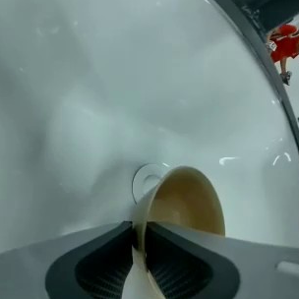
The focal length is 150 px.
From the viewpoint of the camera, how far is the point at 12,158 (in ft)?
0.38

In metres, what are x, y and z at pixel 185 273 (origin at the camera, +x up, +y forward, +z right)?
(-0.067, 0.066, 0.020)

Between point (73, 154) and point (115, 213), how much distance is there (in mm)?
82

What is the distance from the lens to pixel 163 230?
9.2 centimetres

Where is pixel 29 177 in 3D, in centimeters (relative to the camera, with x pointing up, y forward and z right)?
(-2.9, 12.4, -12.2)

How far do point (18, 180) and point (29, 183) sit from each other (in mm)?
12

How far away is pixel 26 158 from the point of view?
0.407 ft

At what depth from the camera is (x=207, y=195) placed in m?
0.14

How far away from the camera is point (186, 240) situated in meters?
0.07

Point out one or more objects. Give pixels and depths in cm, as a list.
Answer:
- bowl (190, 203): 14.4 cm

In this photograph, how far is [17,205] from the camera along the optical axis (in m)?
0.11

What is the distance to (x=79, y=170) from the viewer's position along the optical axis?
0.494 ft

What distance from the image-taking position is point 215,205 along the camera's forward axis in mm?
145
